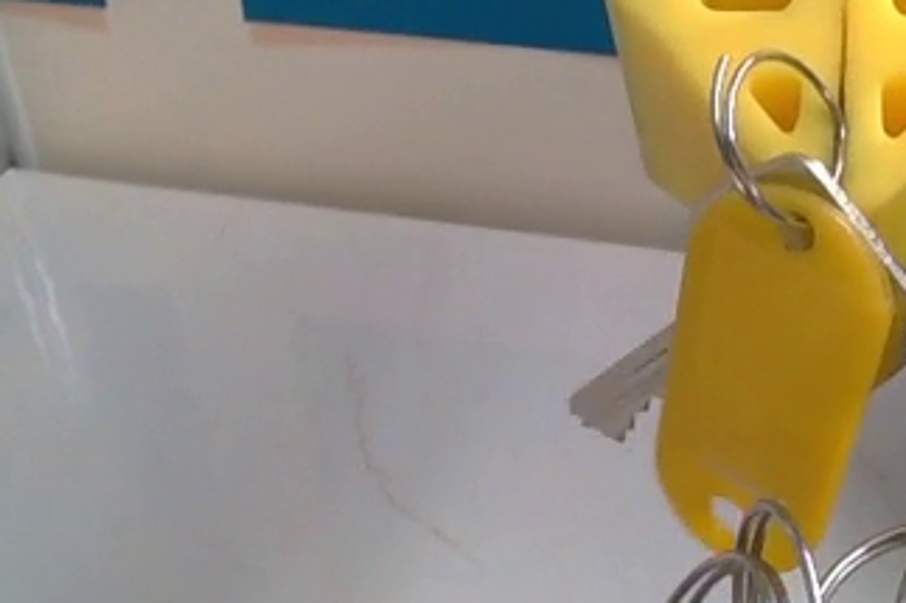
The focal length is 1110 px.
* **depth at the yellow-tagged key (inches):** 4.4
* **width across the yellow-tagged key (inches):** 0.9
